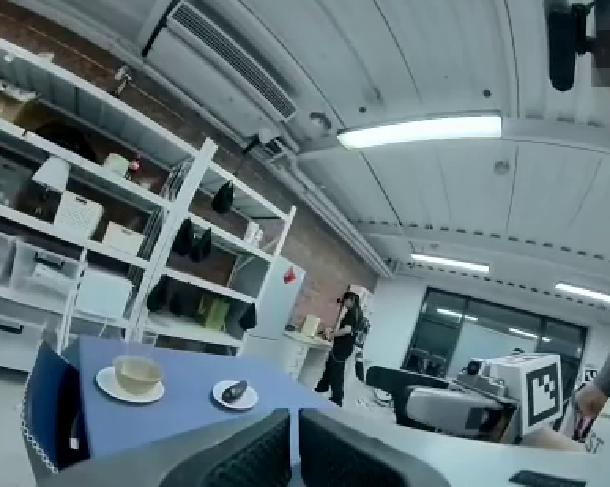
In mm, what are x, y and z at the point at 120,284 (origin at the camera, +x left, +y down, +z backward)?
(1091, 201, -1169)

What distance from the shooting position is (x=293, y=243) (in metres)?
3.344

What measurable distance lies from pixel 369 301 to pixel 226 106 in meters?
4.159

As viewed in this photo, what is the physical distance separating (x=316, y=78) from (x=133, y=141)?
60.79 inches

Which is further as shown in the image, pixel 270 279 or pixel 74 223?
pixel 270 279

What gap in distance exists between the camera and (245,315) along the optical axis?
1.955 meters

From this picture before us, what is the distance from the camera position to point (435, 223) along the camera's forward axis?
3262mm

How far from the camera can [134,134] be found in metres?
1.494

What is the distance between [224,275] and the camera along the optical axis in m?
2.471

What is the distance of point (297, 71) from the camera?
6.051ft

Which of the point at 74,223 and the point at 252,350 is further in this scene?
the point at 252,350

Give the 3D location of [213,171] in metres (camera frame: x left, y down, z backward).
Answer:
(0.672, -0.561, -1.725)

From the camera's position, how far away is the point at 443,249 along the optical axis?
152.81 inches

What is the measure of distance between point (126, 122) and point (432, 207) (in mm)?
3275

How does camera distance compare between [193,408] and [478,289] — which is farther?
[478,289]

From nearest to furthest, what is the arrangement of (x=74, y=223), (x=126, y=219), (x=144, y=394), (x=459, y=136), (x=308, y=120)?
1. (x=144, y=394)
2. (x=74, y=223)
3. (x=459, y=136)
4. (x=126, y=219)
5. (x=308, y=120)

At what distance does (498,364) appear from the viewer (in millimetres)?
194

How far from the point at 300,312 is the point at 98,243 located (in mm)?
2907

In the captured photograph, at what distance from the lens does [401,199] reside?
312.7 cm

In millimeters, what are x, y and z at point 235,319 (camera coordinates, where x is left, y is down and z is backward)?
(659, 705, -2105)

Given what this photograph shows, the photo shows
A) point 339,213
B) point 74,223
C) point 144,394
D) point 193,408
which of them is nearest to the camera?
point 144,394

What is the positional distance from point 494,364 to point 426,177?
273.3 cm

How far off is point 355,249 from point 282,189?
1.969m
